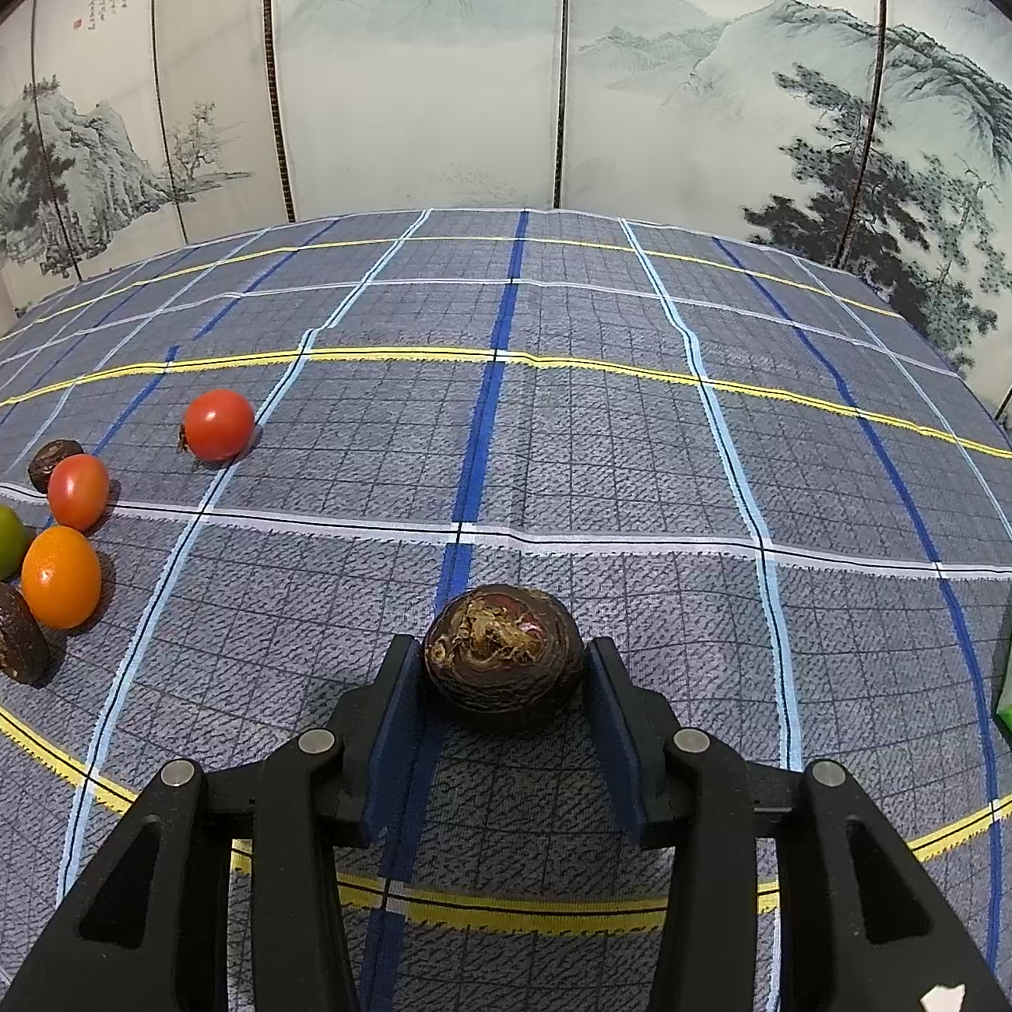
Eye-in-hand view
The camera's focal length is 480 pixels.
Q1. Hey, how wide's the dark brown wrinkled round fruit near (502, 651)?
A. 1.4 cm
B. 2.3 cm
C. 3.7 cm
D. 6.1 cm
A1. C. 3.7 cm

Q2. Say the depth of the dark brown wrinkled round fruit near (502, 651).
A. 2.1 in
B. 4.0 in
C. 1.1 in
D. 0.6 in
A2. B. 4.0 in

